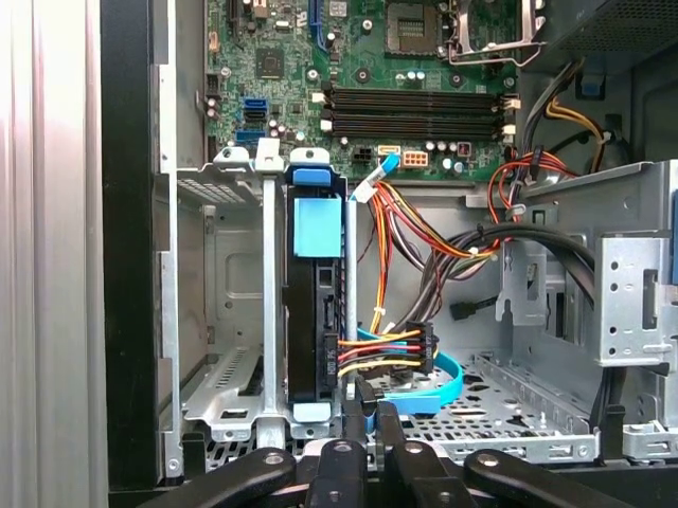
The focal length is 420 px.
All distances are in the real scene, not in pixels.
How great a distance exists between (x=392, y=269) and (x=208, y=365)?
16.3 cm

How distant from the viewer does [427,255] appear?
34.1 cm

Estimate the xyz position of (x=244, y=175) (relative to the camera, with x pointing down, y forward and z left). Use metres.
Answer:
(-0.042, 0.209, 0.047)

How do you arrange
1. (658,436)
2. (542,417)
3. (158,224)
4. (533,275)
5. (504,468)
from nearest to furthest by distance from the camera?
(504,468)
(158,224)
(658,436)
(542,417)
(533,275)

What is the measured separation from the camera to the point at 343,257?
199mm

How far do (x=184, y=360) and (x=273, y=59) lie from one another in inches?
8.98

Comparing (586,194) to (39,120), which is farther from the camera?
(39,120)

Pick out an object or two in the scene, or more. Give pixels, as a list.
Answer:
- looping blue cable [456,380]

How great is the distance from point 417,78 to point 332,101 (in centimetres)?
7.2

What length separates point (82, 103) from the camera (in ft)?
1.07

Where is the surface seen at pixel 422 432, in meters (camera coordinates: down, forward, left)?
(0.090, 0.218, -0.043)

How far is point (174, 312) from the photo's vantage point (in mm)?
174

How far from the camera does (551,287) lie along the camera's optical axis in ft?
1.07

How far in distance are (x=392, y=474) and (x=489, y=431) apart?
13.3cm

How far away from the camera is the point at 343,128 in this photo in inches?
12.58

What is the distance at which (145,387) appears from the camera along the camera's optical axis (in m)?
0.17

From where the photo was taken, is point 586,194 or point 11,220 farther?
point 11,220

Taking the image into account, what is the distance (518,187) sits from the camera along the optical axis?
32.2cm
